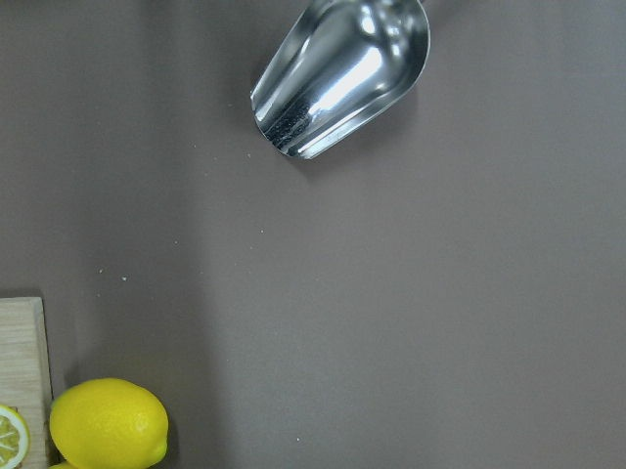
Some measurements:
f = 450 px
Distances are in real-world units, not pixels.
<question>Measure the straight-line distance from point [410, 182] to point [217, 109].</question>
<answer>16.8 cm</answer>
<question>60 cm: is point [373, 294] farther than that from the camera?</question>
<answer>no</answer>
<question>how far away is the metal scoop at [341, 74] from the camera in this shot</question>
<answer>34.3 cm</answer>
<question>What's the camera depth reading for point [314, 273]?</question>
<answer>37.7 cm</answer>
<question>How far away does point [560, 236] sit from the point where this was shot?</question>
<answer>38.6 cm</answer>
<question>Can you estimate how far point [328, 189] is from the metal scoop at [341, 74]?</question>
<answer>9.0 cm</answer>
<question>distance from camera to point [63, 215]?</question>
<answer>36.3 cm</answer>
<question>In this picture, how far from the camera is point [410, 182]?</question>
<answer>37.6 cm</answer>
